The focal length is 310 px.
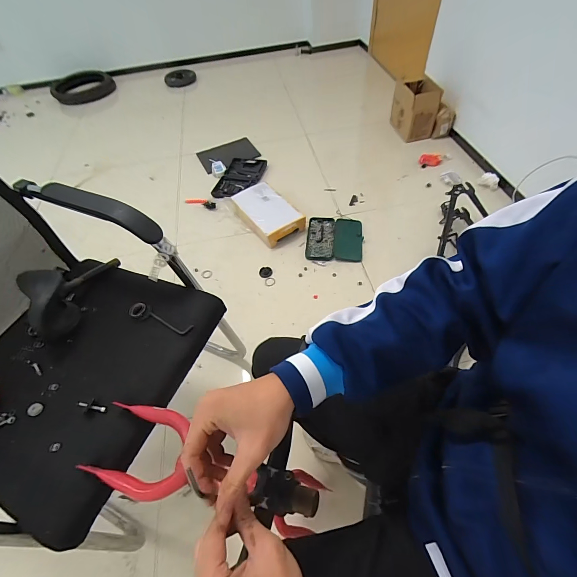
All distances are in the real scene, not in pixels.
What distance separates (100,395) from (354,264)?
0.998 m

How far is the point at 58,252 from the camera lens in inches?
30.69

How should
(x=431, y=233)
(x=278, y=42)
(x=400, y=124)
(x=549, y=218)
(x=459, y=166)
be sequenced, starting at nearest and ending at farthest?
(x=549, y=218) < (x=431, y=233) < (x=459, y=166) < (x=400, y=124) < (x=278, y=42)

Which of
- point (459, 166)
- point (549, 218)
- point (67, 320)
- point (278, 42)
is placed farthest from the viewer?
point (278, 42)

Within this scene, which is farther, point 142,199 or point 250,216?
point 142,199

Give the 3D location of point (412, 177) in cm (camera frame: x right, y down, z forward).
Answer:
(64.7, -57.6, 161.6)

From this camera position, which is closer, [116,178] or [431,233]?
[431,233]

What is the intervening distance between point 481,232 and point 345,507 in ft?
2.764

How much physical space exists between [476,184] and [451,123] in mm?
411

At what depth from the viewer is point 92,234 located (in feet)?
4.463

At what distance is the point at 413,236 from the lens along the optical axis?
4.579 ft

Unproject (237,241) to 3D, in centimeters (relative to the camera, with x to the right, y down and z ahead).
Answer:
(-23.5, -21.6, 142.5)

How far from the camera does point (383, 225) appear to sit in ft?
4.737

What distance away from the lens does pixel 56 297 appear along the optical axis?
0.678 meters

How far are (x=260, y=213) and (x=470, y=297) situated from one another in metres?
1.199

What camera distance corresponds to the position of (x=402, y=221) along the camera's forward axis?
1468 mm

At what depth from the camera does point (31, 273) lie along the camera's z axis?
0.681 m

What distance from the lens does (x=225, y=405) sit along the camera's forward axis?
28.0 centimetres

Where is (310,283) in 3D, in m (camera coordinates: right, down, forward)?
(0.088, -0.019, 1.239)

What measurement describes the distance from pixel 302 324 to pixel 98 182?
55.57 inches

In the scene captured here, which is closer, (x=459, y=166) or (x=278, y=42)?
(x=459, y=166)

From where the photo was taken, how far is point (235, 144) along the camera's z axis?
179.1cm

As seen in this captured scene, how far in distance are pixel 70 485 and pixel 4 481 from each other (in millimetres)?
109
